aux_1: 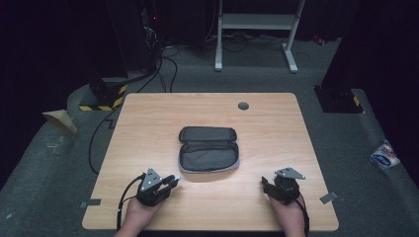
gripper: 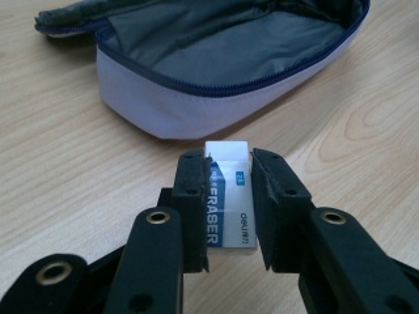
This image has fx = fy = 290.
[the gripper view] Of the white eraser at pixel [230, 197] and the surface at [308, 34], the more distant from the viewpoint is the surface at [308, 34].
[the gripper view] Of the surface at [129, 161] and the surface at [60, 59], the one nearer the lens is the surface at [129, 161].
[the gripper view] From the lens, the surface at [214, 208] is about 9.7 cm away.
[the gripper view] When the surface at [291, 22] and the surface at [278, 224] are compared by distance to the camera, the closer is the surface at [278, 224].
